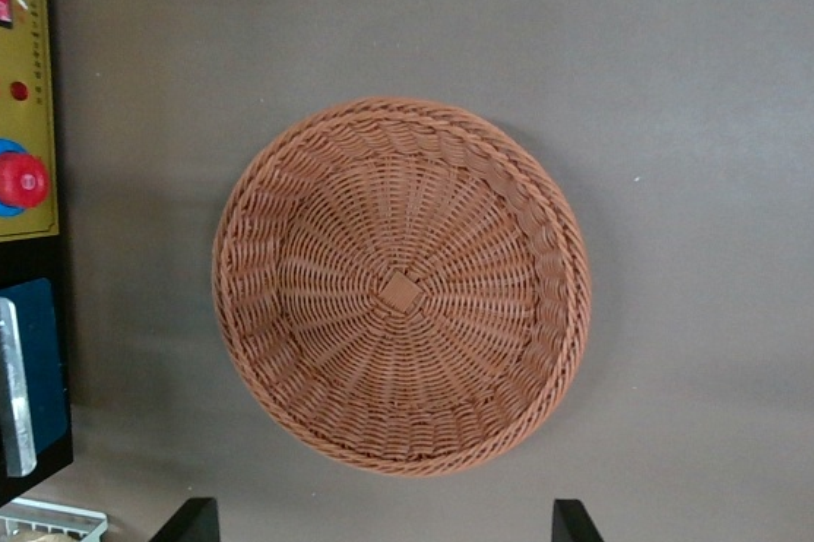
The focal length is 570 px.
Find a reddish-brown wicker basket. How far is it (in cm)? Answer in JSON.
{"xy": [404, 281], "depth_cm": 46.6}
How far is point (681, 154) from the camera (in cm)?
41.3
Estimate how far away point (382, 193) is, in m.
0.45
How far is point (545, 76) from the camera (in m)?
0.41
